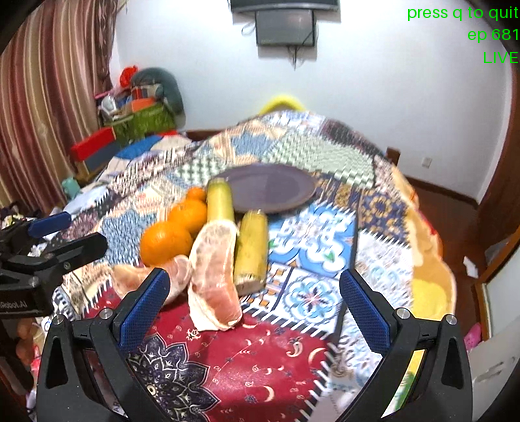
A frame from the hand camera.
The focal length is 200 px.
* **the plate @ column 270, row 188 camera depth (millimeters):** 356
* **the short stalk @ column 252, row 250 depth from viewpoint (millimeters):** 215
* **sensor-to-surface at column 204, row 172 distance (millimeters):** 415
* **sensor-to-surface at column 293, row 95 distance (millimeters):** 1254
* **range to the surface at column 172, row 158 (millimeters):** 457
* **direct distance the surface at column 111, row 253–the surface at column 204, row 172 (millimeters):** 253
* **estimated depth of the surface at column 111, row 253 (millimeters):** 233
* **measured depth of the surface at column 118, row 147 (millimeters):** 967
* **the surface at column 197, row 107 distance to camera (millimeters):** 1507
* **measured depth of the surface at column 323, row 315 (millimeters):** 174
